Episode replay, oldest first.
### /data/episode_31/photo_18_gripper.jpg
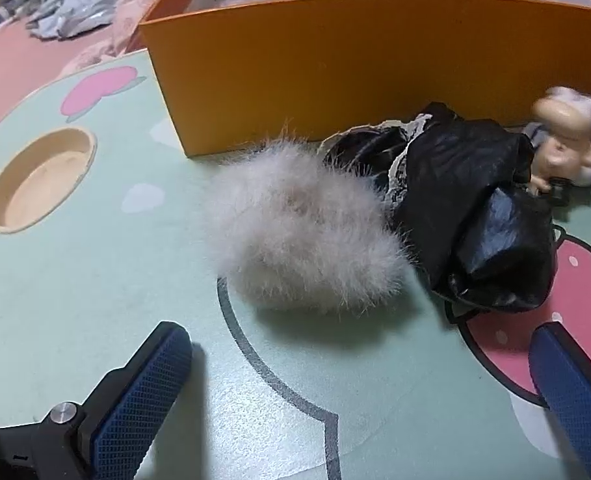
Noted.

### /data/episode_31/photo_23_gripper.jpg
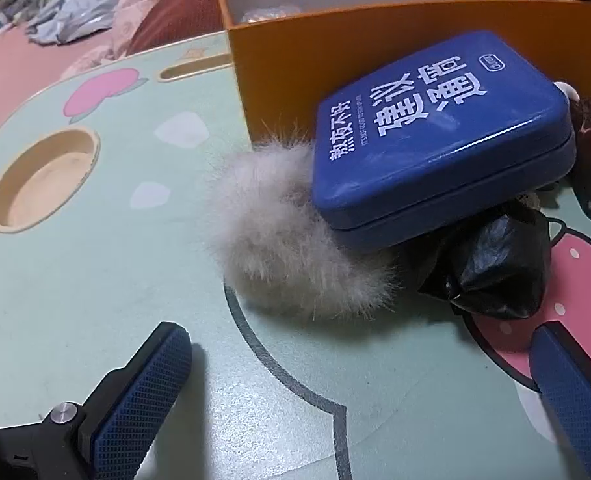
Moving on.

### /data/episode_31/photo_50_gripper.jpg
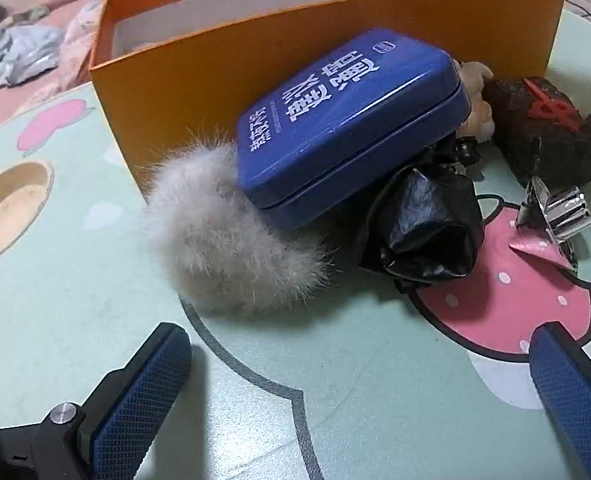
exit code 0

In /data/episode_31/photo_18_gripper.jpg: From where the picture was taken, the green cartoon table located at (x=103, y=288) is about 13 centimetres away.
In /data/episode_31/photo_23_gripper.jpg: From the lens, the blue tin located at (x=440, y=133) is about 8 centimetres away.
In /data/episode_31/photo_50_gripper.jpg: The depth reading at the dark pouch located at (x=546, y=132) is 12 centimetres.
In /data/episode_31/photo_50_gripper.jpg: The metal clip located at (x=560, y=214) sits 11 centimetres from the camera.
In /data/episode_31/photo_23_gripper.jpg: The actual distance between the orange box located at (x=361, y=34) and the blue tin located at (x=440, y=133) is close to 6 centimetres.
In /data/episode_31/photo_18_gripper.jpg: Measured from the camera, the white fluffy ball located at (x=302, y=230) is 9 centimetres away.
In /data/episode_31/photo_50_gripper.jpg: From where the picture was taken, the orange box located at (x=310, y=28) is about 12 centimetres away.
